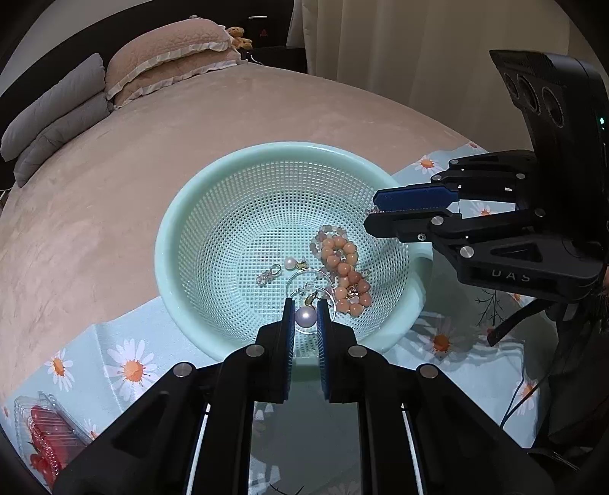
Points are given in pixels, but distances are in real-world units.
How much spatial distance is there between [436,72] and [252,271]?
116.5cm

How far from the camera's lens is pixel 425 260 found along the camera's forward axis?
153 mm

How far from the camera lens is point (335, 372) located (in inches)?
2.87

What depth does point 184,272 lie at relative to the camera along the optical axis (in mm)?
159

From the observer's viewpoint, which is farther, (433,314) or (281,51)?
(281,51)

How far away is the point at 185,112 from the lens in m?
0.479

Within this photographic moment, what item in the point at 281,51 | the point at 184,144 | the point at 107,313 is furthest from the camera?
the point at 281,51

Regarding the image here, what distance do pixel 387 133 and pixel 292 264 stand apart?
0.349m

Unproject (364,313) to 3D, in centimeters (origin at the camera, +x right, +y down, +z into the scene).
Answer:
(5.3, 5.7, 19.2)

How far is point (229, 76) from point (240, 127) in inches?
22.13

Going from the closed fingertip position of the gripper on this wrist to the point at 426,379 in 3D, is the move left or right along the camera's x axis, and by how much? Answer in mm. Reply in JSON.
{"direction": "right", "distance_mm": 40}

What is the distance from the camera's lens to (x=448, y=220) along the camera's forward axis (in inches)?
4.13

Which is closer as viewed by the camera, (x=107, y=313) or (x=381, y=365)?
(x=381, y=365)

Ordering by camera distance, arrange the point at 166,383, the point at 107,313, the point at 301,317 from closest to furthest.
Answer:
the point at 166,383 → the point at 301,317 → the point at 107,313

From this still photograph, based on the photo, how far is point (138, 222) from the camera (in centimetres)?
25.2

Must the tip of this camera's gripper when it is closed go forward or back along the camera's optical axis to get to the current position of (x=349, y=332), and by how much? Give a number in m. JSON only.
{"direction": "back", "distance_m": 0.036}

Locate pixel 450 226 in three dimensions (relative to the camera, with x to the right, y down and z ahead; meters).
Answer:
(0.074, -0.011, 0.101)

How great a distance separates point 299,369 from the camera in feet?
0.370

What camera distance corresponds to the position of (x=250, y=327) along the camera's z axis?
18.9cm

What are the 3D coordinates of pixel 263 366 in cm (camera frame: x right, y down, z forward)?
(-1.4, 4.1, 7.4)

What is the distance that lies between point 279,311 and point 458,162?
192 mm

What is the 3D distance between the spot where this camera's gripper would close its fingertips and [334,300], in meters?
0.083

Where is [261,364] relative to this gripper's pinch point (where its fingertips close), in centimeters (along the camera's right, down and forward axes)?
(-1.4, 0.6, -5.7)

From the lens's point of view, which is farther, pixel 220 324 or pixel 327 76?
pixel 327 76

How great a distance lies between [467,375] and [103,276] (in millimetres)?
414

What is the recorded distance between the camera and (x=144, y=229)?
9.68 inches

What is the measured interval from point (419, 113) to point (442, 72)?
1.682 ft
